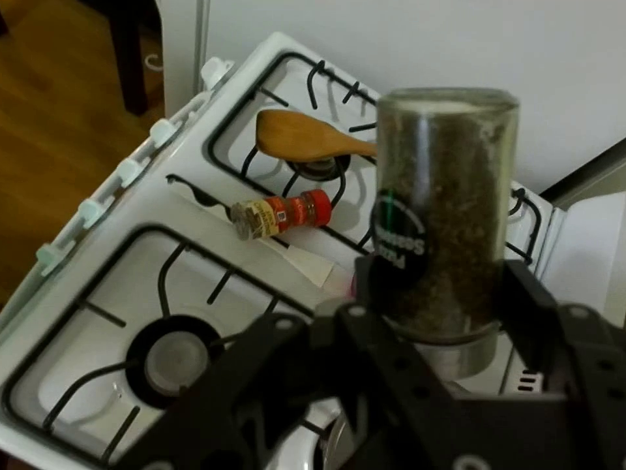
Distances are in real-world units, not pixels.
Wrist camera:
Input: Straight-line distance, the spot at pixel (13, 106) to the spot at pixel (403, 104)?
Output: 176.5 centimeters.
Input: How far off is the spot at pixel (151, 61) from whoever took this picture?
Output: 174.0 centimeters.
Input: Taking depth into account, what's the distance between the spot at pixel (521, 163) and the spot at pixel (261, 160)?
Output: 41.9 centimeters.
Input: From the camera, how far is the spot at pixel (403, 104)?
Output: 12.7 centimeters.
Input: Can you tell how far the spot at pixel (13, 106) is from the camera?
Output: 156.8 centimeters.
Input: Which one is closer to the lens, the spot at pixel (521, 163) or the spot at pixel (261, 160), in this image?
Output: The spot at pixel (261, 160).
